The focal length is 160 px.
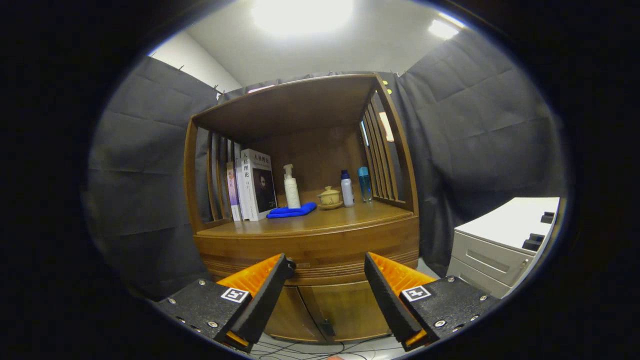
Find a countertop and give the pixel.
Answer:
[320,220]

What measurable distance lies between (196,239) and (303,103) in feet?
1.790

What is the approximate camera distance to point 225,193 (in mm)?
524

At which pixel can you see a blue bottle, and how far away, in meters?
[365, 184], 0.579 meters

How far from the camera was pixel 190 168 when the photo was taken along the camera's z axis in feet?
1.122

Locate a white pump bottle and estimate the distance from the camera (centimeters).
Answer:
[291, 187], 57.6 centimeters

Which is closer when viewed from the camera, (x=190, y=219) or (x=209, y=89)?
(x=190, y=219)

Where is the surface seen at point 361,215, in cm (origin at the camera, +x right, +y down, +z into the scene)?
(9.1, 8.2, 38.8)

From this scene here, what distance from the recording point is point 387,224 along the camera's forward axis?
294mm

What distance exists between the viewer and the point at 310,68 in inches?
73.21

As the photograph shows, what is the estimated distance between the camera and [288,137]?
0.686 m

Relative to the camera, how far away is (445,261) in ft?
2.936

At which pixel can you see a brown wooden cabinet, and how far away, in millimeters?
[310,250], 303 millimeters

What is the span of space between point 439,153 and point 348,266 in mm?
1099

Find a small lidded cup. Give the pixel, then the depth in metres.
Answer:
(329, 196), 0.546 metres

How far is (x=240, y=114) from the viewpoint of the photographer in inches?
16.27

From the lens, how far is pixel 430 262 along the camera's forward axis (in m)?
1.040

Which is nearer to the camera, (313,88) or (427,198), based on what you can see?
(313,88)

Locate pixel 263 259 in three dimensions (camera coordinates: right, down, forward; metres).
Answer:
(-0.133, 0.182, 0.308)

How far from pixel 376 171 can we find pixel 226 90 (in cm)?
199.3

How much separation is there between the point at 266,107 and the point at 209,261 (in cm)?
53.0

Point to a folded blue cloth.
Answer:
[293,212]

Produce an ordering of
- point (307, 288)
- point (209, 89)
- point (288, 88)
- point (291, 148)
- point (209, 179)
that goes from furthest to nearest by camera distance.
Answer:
point (209, 89) → point (291, 148) → point (209, 179) → point (288, 88) → point (307, 288)
